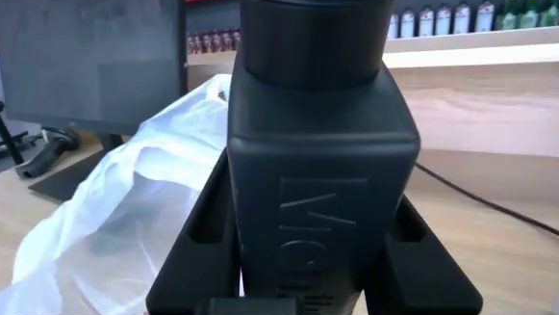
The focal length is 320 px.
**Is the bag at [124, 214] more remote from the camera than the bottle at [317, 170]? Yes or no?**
Yes.

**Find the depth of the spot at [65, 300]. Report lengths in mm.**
288

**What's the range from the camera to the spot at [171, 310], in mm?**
62

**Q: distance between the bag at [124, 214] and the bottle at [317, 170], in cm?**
37.4

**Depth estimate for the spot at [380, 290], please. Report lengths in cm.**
7.9

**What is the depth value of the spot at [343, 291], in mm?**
88

